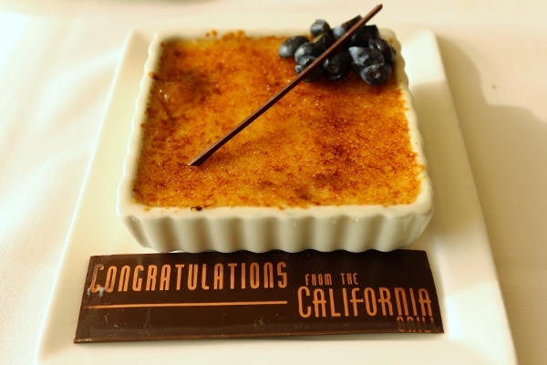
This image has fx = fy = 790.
**Question:** what is distance of the blueberry seen at (376, 74) to the camera
Report lengths in centimeters. Answer in JSON.
**Answer:** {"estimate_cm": 32.1}

**Question:** Checking: how far is the ceramic dish seen at (268, 220) from my camera right now? Report lengths in centimeters. Answer in JSON.
**Answer:** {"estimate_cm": 28.5}

**Question:** Tell me the distance from the viewpoint to the brown chocolate rectangle. Report lengths in centimeters. Answer in JSON.
**Answer:** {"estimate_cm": 29.0}

**Question:** In this picture, how far from the camera is the point at (33, 119)? Report lengths in centimeters. Answer in JSON.
**Answer:** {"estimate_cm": 37.3}

